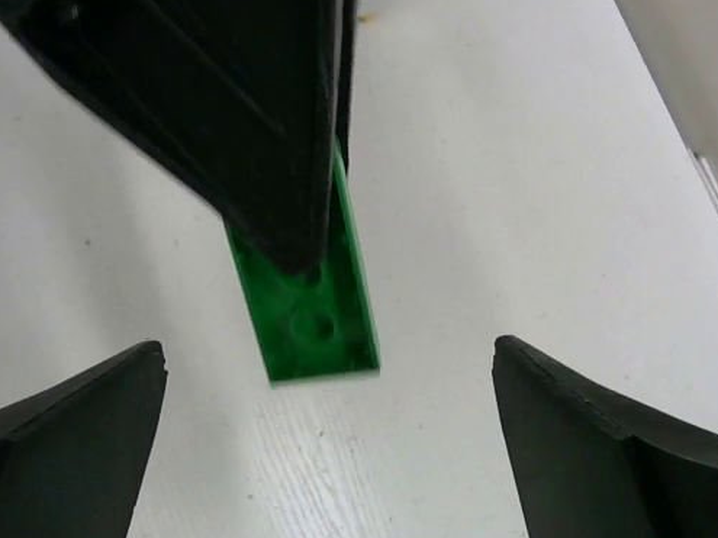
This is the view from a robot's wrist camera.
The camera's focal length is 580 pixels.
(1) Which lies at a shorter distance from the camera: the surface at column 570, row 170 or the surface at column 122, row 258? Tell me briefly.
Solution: Looks like the surface at column 122, row 258.
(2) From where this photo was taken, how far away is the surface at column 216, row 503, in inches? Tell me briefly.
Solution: 12.1 in.
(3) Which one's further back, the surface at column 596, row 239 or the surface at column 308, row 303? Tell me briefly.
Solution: The surface at column 596, row 239, I'd say.
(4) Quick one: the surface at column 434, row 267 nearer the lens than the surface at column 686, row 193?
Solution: yep
